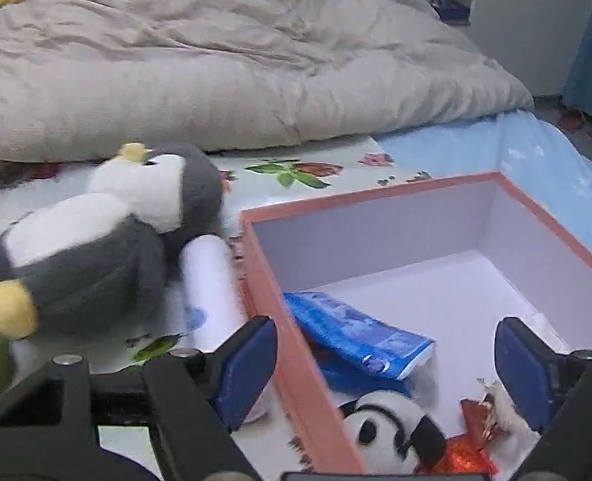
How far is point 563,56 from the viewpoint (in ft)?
7.00

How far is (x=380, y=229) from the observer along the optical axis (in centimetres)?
56.9

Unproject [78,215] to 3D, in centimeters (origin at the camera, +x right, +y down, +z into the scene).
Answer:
(-21.0, -2.1, 48.2)

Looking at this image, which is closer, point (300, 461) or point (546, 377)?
point (546, 377)

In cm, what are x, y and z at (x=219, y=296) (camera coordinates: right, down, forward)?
(-7.3, 5.3, 49.9)

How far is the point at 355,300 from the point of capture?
57.6 centimetres

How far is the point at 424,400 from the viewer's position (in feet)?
1.55

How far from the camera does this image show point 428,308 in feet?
1.87

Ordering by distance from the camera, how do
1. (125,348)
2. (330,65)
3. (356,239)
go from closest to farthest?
(125,348) < (356,239) < (330,65)

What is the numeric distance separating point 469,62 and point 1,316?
3.216 ft

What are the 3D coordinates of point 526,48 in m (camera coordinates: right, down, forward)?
(0.972, -0.826, 2.020)

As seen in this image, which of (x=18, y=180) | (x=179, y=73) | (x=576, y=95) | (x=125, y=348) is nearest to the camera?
(x=125, y=348)

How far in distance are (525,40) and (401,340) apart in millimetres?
1981

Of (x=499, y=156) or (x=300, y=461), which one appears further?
(x=499, y=156)

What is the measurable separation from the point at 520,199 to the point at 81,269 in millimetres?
456

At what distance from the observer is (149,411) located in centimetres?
9.3

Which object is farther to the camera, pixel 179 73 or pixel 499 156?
pixel 499 156

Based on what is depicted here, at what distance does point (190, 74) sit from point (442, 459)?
1.997ft

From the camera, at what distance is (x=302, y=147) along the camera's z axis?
0.81 metres

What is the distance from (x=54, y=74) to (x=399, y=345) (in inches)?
24.82

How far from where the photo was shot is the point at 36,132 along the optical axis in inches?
25.68

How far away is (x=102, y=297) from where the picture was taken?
1.467 feet

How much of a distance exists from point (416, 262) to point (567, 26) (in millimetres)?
1997
